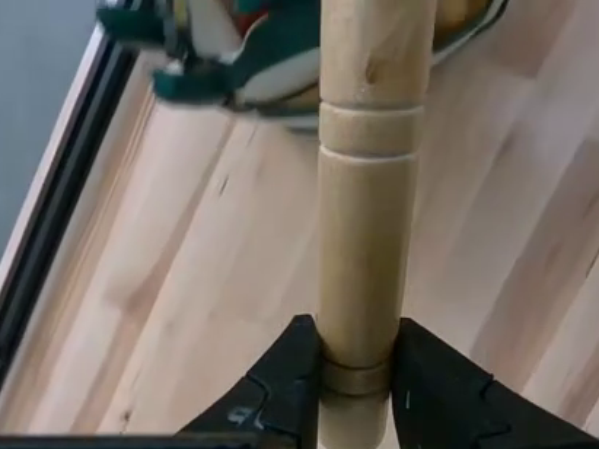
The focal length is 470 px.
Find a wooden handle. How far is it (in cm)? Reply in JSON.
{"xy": [375, 29], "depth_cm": 6.6}
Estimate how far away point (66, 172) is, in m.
0.37
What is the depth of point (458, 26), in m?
0.21
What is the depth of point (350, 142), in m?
0.07
